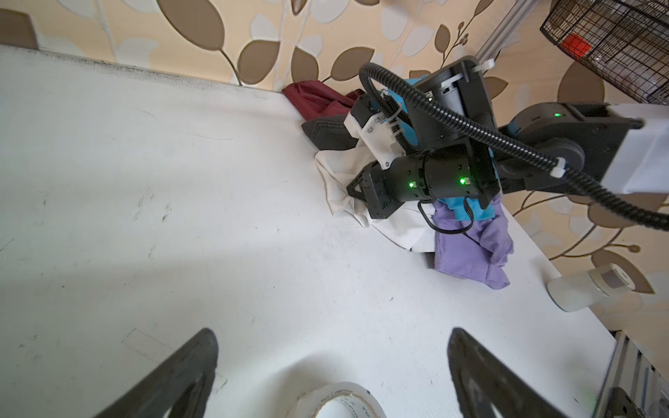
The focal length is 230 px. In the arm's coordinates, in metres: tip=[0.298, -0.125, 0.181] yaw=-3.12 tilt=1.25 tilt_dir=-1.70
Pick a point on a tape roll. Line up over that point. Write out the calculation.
Tape roll: at (345, 399)
Going straight down, the gripper lands at: (255, 396)
Gap right in the image ≈ 0.071 m
Gap up in the image ≈ -0.003 m
Image right, in the arm's axes = (cos(yaw), sin(yaw)) = (cos(-3.12), sin(-3.12)) = (-1.000, -0.022)
Image up, in the arm's axes = (-sin(yaw), cos(yaw)) = (0.022, -1.000)
Move = gap right × image right + gap up × image up = 0.071 × (-1.000, -0.022) + (-0.003) × (0.022, -1.000) = (-0.071, 0.001) m
New position = tip + move = (0.298, -0.125) + (-0.071, 0.001) = (0.227, -0.124) m
Length of the move = √((-0.071)² + 0.001²) = 0.071 m
Already lined up (within 0.02 m)? 0.071 ≥ 0.02, so no
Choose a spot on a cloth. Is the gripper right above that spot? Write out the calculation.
Cloth: at (472, 258)
Going straight down, the gripper lands at: (255, 396)
Gap right in the image ≈ 0.308 m
Gap up in the image ≈ 0.175 m
Image right, in the arm's axes = (cos(yaw), sin(yaw)) = (cos(-3.12), sin(-3.12)) = (-1.000, -0.022)
Image up, in the arm's axes = (-sin(yaw), cos(yaw)) = (0.022, -1.000)
Move = gap right × image right + gap up × image up = 0.308 × (-1.000, -0.022) + 0.175 × (0.022, -1.000) = (-0.304, -0.182) m
New position = tip + move = (0.298, -0.125) + (-0.304, -0.182) = (-0.006, -0.307) m
Length of the move = √((-0.304)² + (-0.182)²) = 0.354 m
Lined up (within 0.02 m)? 0.354 ≥ 0.02, so no
